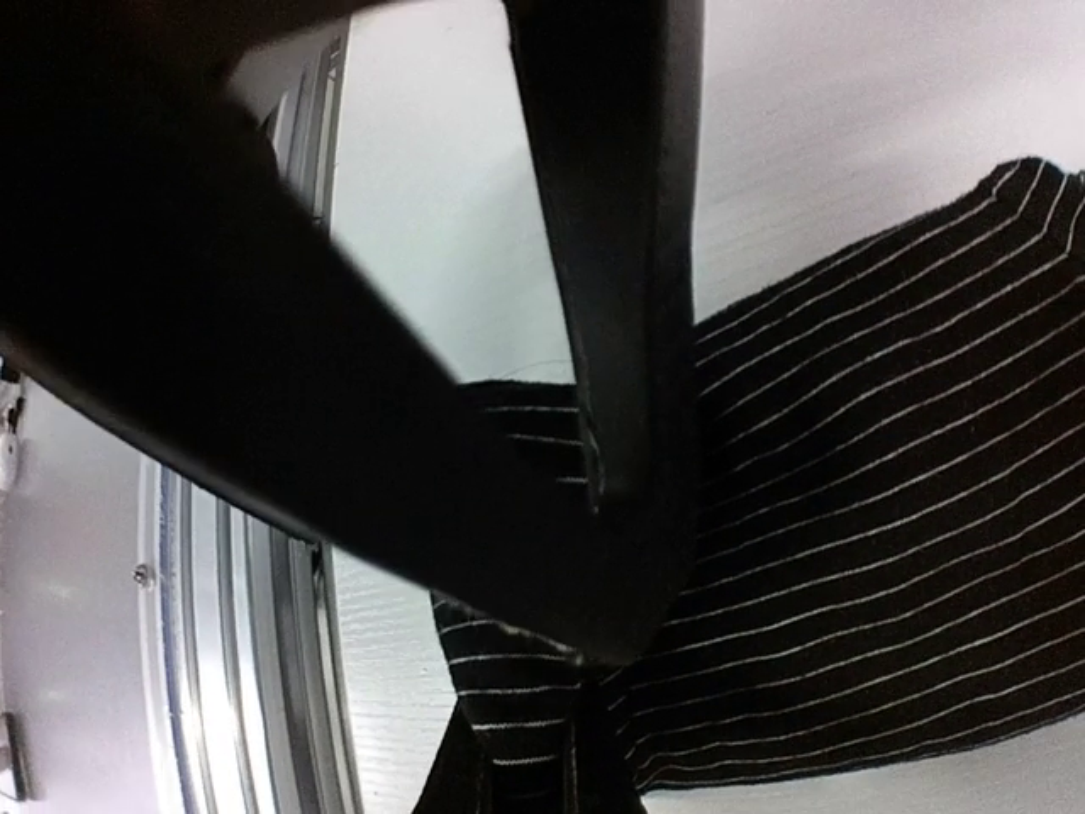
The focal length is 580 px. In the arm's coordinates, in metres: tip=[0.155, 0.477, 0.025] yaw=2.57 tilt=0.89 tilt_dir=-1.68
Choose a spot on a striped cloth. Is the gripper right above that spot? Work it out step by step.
Striped cloth: at (879, 609)
Where the gripper would land: (571, 688)
Error right in the picture ≈ 0.061 m
Error up in the picture ≈ 0.013 m
Picture right, in the arm's axes = (cos(yaw), sin(yaw)) = (cos(2.57), sin(2.57)) = (-0.841, 0.541)
Picture up, in the arm's axes = (-sin(yaw), cos(yaw)) = (-0.541, -0.841)
Move = error right · picture right + error up · picture up = 0.061 · (-0.841, 0.541) + 0.013 · (-0.541, -0.841) = (-0.058, 0.022) m
Goal = tip + move = (0.155, 0.477) + (-0.058, 0.022) = (0.097, 0.499) m
Distance to move = √((-0.058)² + 0.022²) = 0.062 m
Lined up (within 0.02 m)? 0.062 ≥ 0.02, so no
